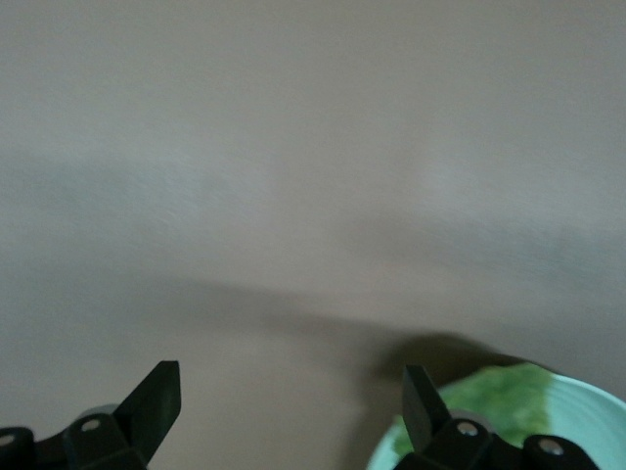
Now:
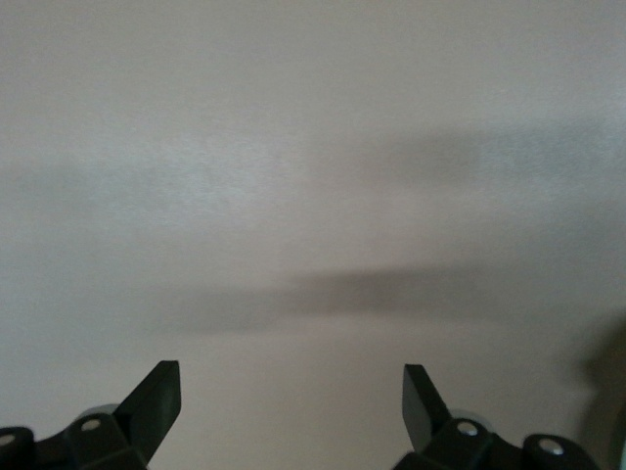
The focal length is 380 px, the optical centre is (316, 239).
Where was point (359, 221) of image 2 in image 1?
[169, 195]
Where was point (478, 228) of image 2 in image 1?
[275, 222]
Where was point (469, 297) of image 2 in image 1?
[257, 286]
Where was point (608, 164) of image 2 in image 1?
[394, 187]
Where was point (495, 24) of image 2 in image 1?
[314, 44]
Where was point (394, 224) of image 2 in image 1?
[200, 204]
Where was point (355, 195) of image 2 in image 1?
[170, 169]
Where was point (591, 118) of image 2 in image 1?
[384, 143]
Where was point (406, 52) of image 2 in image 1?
[235, 51]
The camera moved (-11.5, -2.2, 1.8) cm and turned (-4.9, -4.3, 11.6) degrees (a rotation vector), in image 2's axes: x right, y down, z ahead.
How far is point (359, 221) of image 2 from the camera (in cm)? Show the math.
Match in image 1: (169, 195)
Lens distortion: small
With the camera's turn undone = (169, 195) rotated by (4.9, 4.3, -11.6) degrees = (191, 191)
Parallax in x = 191 - 359 = -168 px
Pixels from centre = 191 - 316 = -125 px
Depth = (focal length * move right - pixels from centre * move ahead) / parallax = (380 * (-11.5) - (-125) * 1.8) / (-168) = (-4370 - (-225)) / (-168) = -4145 / (-168) = 24.7 cm
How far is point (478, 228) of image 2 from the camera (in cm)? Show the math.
Match in image 1: (275, 222)
Lens distortion: small
With the camera's turn undone = (275, 222) rotated by (4.9, 4.3, -11.6) degrees = (297, 195)
Parallax in x = 297 - 478 = -181 px
Pixels from centre = 297 - 316 = -19 px
Depth = (focal length * move right - pixels from centre * move ahead) / parallax = (380 * (-11.5) - (-19) * 1.8) / (-181) = (-4370 - (-34.2)) / (-181) = -4335.8 / (-181) = 24.0 cm
